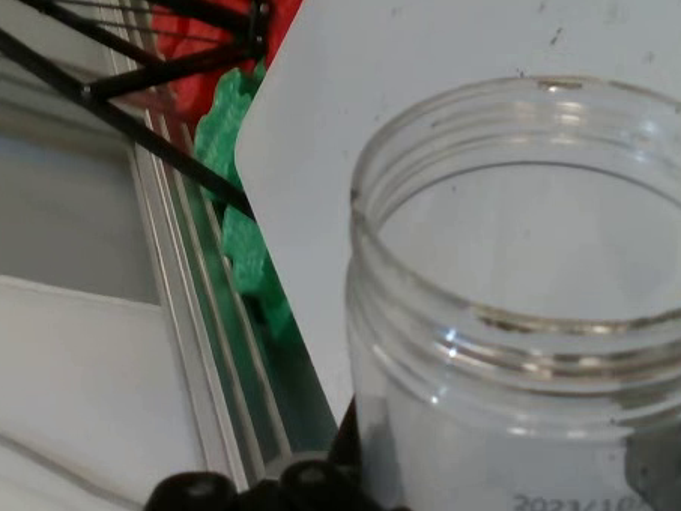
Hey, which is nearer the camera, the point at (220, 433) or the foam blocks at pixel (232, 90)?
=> The point at (220, 433)
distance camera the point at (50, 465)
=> ~65.0 cm
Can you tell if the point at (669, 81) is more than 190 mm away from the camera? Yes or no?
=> Yes
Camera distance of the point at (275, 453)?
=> ~66.9 cm
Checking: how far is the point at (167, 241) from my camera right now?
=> ~86.2 cm
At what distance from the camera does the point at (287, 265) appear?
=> ~62.7 cm
